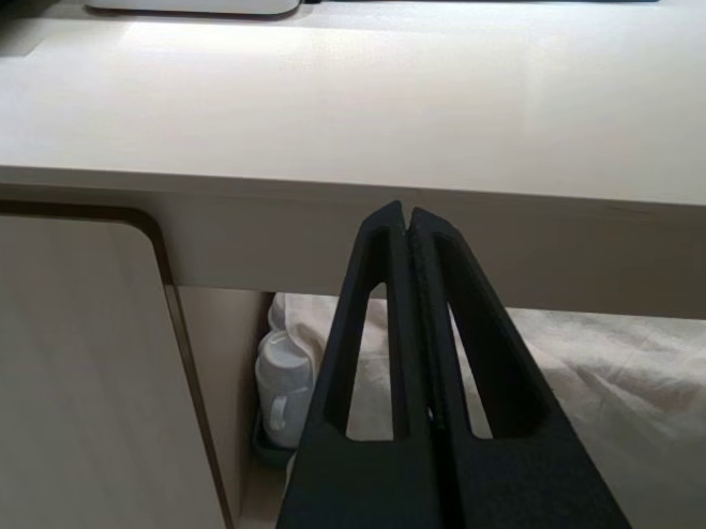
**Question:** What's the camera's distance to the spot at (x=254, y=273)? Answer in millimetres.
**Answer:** 480

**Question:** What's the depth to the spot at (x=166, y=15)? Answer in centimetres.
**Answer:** 59

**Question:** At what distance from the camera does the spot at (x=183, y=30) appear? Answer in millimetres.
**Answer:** 569

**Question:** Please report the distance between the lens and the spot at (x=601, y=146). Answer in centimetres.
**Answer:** 45

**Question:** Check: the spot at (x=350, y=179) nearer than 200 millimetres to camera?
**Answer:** No

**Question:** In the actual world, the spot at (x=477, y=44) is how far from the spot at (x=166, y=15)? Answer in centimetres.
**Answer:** 26

